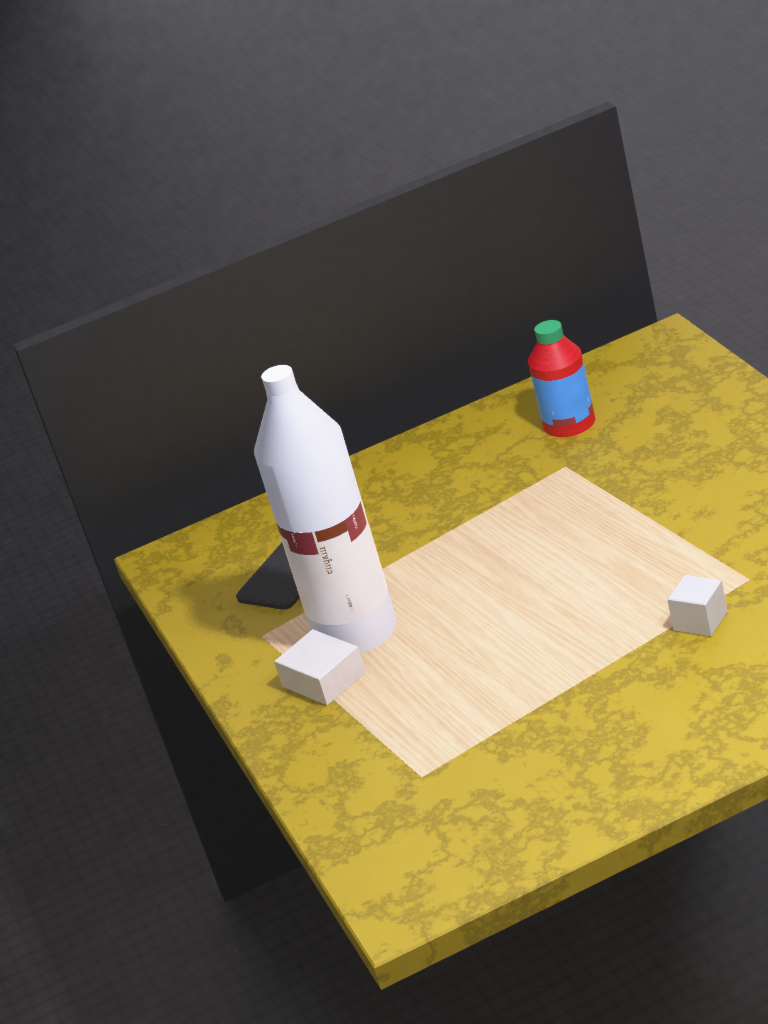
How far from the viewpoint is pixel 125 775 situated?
3.156 m

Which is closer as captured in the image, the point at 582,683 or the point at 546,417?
the point at 582,683

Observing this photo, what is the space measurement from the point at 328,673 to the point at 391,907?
314 millimetres

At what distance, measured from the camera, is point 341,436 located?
2133 millimetres

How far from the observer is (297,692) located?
7.210 ft

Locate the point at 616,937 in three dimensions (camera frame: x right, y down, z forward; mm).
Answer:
(281, 515, 2666)

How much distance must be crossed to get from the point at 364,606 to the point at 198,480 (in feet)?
1.491

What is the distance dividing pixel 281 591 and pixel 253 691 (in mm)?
156

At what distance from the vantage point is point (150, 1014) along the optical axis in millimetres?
2745

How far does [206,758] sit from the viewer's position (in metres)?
2.771

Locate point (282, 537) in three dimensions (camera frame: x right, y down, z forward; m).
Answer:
(-0.100, 0.025, 2.178)

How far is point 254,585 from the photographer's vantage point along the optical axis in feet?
7.748

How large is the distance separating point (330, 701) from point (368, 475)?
1.334 feet

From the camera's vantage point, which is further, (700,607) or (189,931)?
(189,931)

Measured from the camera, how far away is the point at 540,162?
2.584 meters

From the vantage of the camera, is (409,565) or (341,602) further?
(409,565)

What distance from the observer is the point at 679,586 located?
6.983ft
